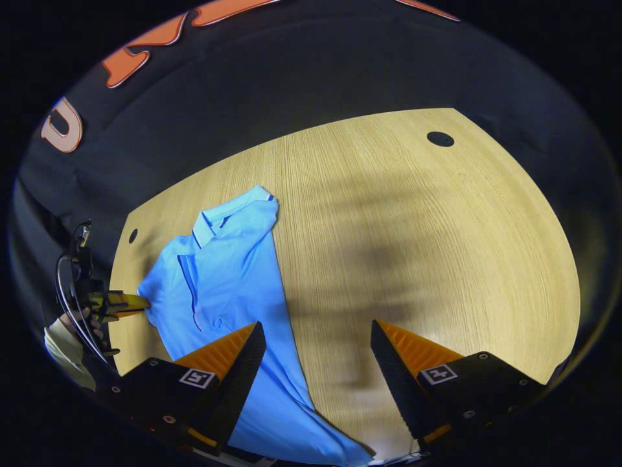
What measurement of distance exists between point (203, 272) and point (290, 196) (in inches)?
8.07

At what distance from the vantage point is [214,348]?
97mm

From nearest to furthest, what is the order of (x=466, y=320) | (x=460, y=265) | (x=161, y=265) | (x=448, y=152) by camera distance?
(x=466, y=320) < (x=460, y=265) < (x=448, y=152) < (x=161, y=265)

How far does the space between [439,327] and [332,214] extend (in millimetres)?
221

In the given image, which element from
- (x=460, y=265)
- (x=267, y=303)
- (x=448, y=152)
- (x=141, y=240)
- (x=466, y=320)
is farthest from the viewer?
(x=141, y=240)

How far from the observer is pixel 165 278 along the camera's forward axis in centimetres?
33.7

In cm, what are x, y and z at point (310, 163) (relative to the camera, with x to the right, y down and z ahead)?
(-0.1, -14.8, 36.7)

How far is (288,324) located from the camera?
0.231m

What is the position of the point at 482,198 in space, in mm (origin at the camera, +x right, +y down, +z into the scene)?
(258, -62, 229)

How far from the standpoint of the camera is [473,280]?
0.614 feet

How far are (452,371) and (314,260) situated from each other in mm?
222

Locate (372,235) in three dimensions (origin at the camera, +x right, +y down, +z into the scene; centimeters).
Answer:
(8.0, 0.3, 26.0)

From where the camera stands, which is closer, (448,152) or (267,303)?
(267,303)

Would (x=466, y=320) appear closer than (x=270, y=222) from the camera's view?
Yes

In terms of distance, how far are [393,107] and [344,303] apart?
0.480 meters

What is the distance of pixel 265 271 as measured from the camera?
0.911 ft

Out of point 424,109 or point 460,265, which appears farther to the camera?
point 424,109

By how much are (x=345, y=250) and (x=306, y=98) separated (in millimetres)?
349

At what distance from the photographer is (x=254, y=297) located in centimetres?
26.1

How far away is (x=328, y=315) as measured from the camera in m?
0.226

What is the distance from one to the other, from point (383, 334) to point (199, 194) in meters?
0.487

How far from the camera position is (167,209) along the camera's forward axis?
18.31 inches

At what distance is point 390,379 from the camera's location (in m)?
0.085
